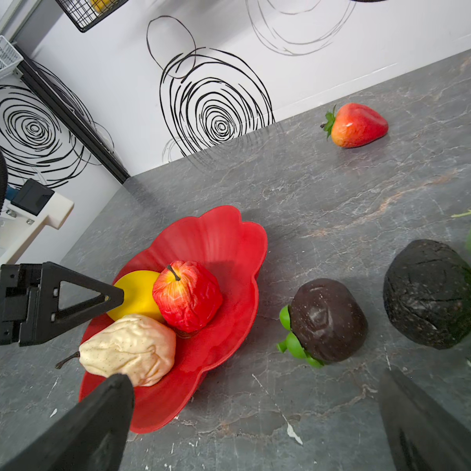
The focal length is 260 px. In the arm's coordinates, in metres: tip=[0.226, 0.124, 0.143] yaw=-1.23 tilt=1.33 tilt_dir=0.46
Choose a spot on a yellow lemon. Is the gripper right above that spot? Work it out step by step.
Yellow lemon: pixel (136, 283)
Spot straight below the gripper: (348, 458)
Error right in the image ≈ -0.198 m
Error up in the image ≈ 0.168 m
Image right, in the arm's axes = (cos(yaw), sin(yaw)) = (cos(-1.23), sin(-1.23)) = (0.334, -0.942)
Image up, in the arm's axes = (-sin(yaw), cos(yaw)) = (0.942, 0.334)
Move = error right × image right + error up × image up = -0.198 × (0.334, -0.942) + 0.168 × (0.942, 0.334) = (0.092, 0.243) m
Goal = tip + move = (0.226, 0.124) + (0.092, 0.243) = (0.318, 0.367) m
Distance to move = √(0.092² + 0.243²) = 0.260 m
Lined up (within 0.02 m)? 0.260 ≥ 0.02, so no
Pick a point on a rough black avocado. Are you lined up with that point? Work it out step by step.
Rough black avocado: pixel (429, 282)
Spot straight below the gripper: (348, 458)
Error right in the image ≈ 0.087 m
Error up in the image ≈ 0.071 m
Image right, in the arm's axes = (cos(yaw), sin(yaw)) = (cos(-1.23), sin(-1.23)) = (0.334, -0.942)
Image up, in the arm's axes = (-sin(yaw), cos(yaw)) = (0.942, 0.334)
Move = error right × image right + error up × image up = 0.087 × (0.334, -0.942) + 0.071 × (0.942, 0.334) = (0.096, -0.058) m
Goal = tip + move = (0.226, 0.124) + (0.096, -0.058) = (0.322, 0.066) m
Distance to move = √(0.096² + (-0.058)²) = 0.112 m
Lined up (within 0.02 m)? 0.112 ≥ 0.02, so no
